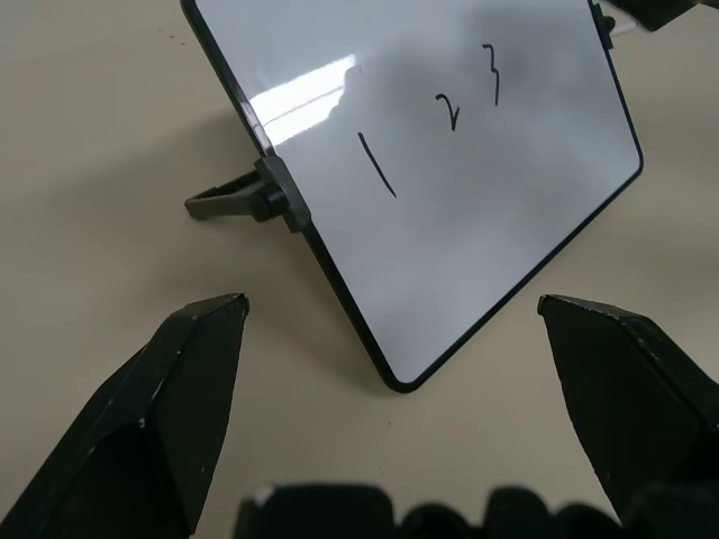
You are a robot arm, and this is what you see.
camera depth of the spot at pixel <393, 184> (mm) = 199
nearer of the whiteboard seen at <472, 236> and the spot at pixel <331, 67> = spot at pixel <331, 67>
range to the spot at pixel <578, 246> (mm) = 282
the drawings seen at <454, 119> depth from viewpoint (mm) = 218
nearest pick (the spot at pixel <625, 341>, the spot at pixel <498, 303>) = spot at pixel <625, 341>
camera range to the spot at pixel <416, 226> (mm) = 205
